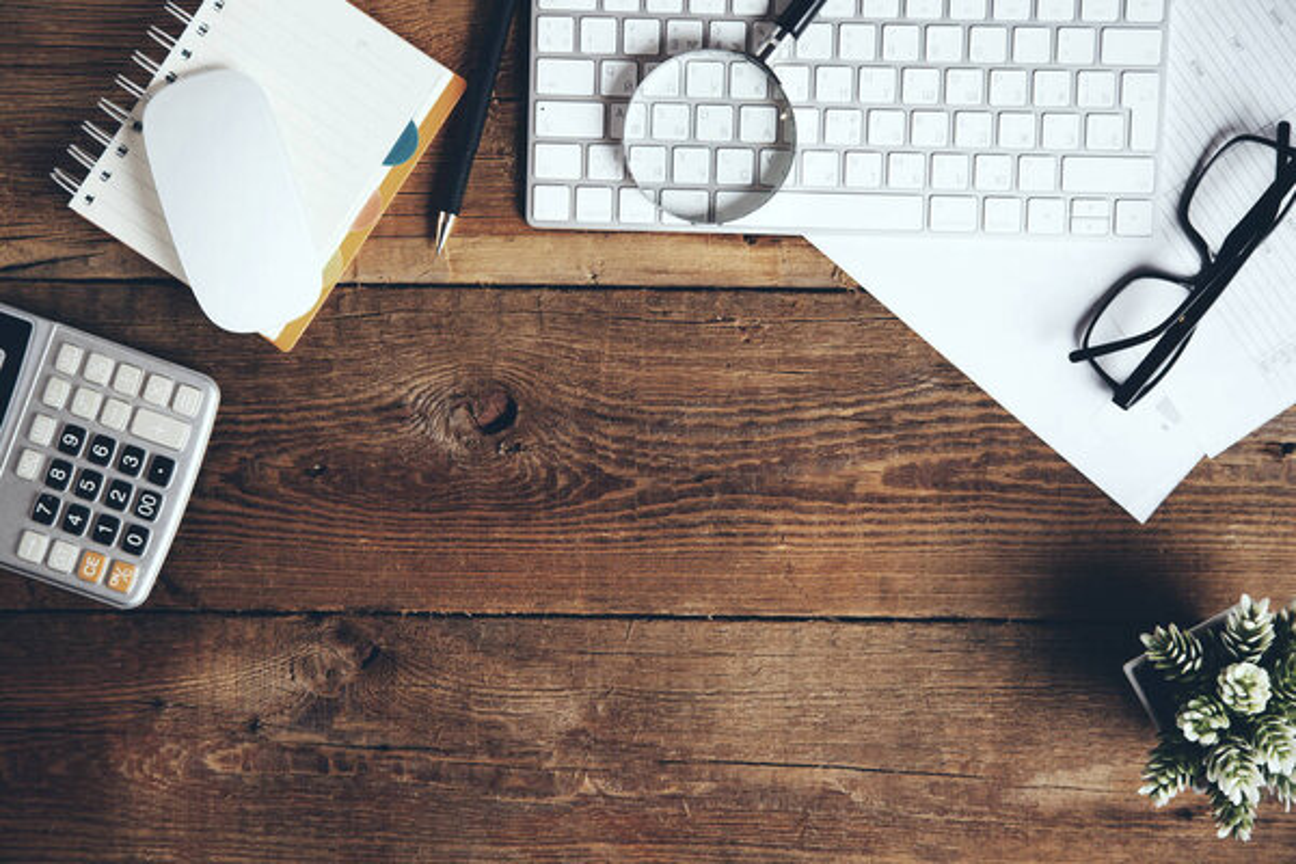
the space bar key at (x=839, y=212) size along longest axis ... 0.085 m
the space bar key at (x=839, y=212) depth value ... 0.610 m
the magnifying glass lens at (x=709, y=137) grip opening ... 0.075 m
